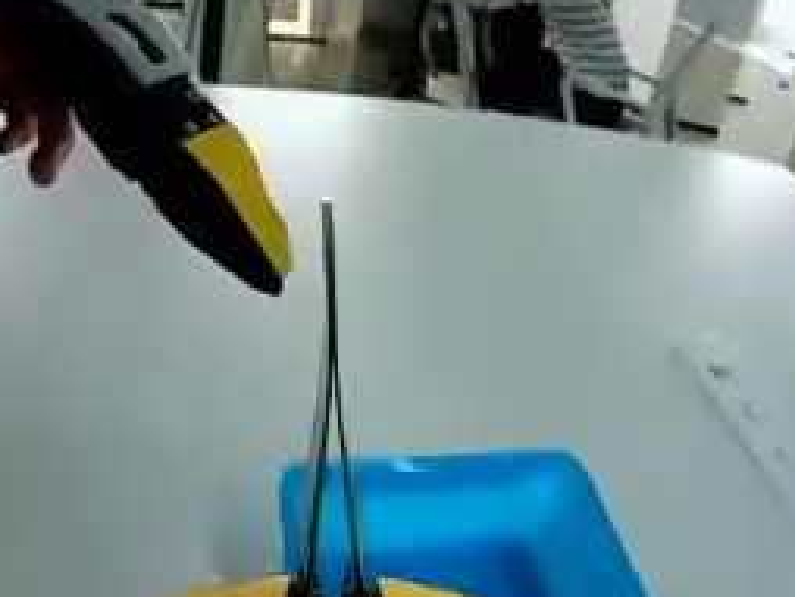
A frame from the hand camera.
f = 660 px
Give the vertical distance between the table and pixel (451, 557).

0.0 cm.

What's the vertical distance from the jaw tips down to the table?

11.4 cm.

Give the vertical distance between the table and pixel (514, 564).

0.0 cm.

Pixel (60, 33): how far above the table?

18.5 cm.

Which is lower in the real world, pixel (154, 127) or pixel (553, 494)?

Pixel (553, 494).

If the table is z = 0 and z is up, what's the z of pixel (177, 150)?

16.1 cm.

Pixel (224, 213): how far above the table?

14.7 cm.

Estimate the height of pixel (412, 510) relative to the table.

2.9 cm.

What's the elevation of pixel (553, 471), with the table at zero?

4.6 cm.

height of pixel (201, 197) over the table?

15.0 cm.

